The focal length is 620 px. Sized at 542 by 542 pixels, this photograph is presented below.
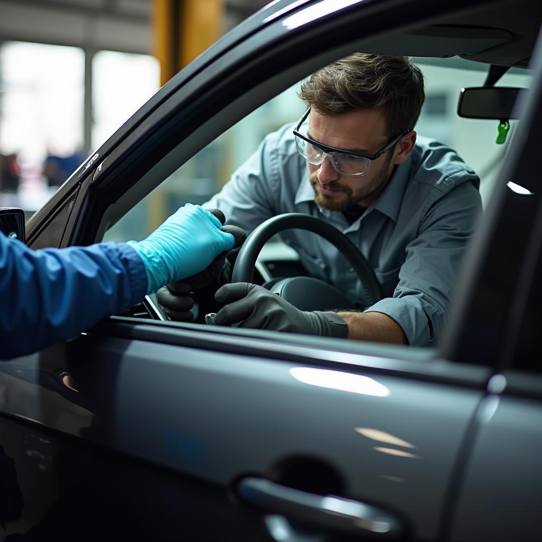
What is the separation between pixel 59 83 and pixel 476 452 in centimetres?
867

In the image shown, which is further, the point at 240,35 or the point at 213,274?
the point at 213,274

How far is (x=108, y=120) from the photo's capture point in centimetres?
863

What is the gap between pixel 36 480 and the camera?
3.61 ft

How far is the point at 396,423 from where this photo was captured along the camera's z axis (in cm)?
76

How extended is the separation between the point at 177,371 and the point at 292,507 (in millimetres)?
289

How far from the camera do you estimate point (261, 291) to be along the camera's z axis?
48.1 inches

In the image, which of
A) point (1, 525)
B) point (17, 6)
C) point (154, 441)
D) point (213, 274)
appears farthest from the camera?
point (17, 6)

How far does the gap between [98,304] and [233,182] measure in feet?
4.58

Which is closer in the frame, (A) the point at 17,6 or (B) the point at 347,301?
(B) the point at 347,301

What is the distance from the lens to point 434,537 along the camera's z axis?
2.31ft

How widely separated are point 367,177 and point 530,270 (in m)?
1.21

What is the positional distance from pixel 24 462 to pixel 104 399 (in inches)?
10.1

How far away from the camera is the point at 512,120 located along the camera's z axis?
2.17 m

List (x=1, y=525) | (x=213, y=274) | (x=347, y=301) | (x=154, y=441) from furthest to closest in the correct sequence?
(x=347, y=301) → (x=213, y=274) → (x=1, y=525) → (x=154, y=441)

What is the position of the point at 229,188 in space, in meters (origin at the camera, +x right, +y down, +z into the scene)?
(-0.16, -0.32, 2.39)

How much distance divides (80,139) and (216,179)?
2907 mm

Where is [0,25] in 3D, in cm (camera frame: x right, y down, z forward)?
(-327, -297, 751)

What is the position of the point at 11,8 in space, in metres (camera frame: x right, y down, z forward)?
(-3.04, -3.08, 7.27)

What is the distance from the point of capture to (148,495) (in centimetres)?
93

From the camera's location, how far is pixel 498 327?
2.50 feet

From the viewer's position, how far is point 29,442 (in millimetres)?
1133

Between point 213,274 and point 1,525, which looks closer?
point 1,525
